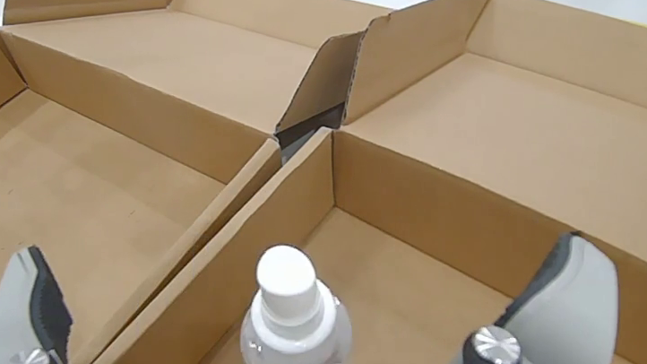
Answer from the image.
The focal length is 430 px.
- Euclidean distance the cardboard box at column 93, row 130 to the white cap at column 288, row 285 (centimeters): 31.6
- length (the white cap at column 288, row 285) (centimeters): 2.3
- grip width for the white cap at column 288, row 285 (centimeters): 1.5
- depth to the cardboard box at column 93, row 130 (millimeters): 365
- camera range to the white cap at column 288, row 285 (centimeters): 10.9
